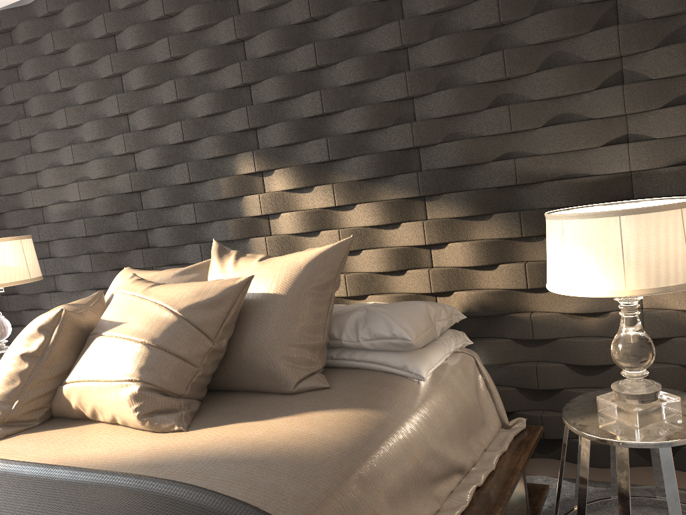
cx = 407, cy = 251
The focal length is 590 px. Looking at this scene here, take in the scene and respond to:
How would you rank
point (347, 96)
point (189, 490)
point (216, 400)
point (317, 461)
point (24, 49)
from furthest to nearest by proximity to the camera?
1. point (24, 49)
2. point (347, 96)
3. point (216, 400)
4. point (317, 461)
5. point (189, 490)

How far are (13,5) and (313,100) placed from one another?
2.14 meters

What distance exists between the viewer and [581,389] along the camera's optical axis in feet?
7.36

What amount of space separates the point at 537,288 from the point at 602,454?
2.19 ft

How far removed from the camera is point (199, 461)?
1.45 m

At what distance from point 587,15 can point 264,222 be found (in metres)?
1.64

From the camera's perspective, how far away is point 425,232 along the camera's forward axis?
240 cm

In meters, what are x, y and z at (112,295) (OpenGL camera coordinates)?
(-1.16, -0.17, -2.32)

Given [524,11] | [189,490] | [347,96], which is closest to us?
[189,490]

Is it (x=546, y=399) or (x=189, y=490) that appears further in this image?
(x=546, y=399)

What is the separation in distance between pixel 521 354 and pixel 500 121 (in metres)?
0.91

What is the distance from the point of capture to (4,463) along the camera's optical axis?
1.52 meters

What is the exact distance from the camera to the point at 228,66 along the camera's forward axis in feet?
8.86

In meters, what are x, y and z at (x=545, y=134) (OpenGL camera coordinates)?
(0.51, 0.43, -2.16)

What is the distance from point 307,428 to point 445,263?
39.8 inches

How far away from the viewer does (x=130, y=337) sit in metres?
1.77

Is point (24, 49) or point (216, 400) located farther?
point (24, 49)

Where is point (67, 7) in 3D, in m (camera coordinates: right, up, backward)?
(-1.76, 1.27, -3.05)

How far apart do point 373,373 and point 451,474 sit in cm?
42

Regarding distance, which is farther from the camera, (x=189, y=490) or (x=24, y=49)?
(x=24, y=49)

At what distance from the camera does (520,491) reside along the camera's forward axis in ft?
6.59

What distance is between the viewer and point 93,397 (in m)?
1.76

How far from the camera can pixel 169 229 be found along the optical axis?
9.73 feet
